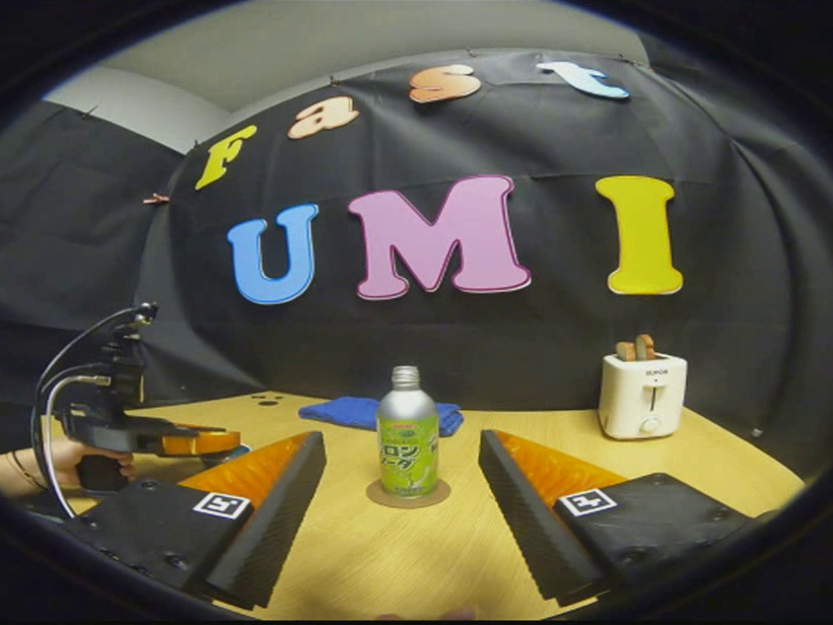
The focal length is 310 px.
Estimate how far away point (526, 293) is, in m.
0.559
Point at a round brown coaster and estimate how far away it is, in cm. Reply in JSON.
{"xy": [435, 496], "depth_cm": 30.1}
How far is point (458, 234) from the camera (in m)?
0.581
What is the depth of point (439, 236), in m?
0.594
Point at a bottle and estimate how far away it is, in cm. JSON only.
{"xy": [404, 413], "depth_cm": 29.6}
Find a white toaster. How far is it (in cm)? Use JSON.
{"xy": [643, 385], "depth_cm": 35.3}
